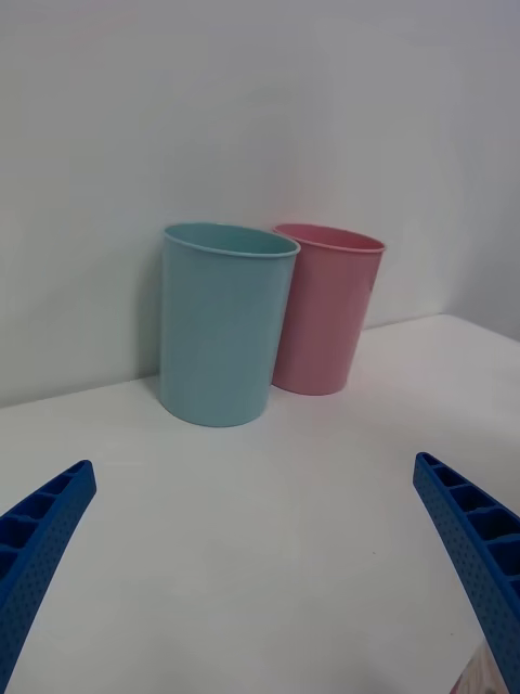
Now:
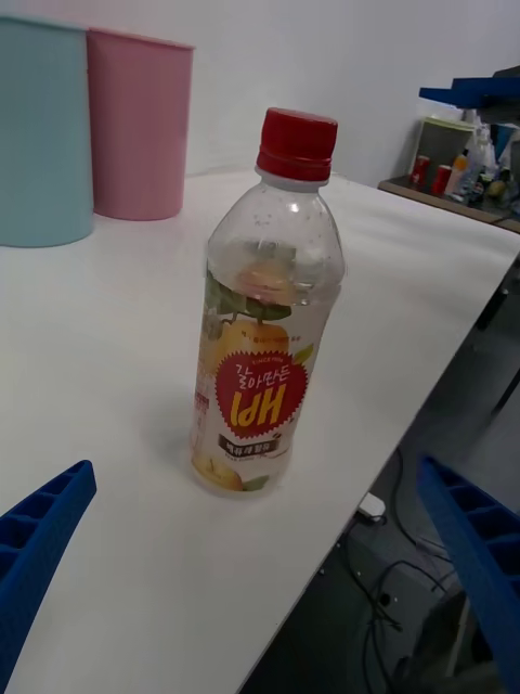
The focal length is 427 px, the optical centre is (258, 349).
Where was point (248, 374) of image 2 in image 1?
out of view
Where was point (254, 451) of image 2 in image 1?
out of view
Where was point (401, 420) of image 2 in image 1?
out of view
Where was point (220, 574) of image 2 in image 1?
out of view
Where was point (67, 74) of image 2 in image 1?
[279, 289]
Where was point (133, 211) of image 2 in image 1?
[306, 386]
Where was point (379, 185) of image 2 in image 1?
out of view
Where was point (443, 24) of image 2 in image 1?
out of view
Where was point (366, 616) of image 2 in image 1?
out of view
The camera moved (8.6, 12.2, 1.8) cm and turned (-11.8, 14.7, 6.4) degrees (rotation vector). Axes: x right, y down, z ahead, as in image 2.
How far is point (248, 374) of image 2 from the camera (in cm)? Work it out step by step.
Same point in image 1: out of view, so can't triangulate
Depth ≈ 20.4 cm
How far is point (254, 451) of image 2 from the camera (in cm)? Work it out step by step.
Same point in image 1: out of view, so can't triangulate
Depth ≈ 23.9 cm
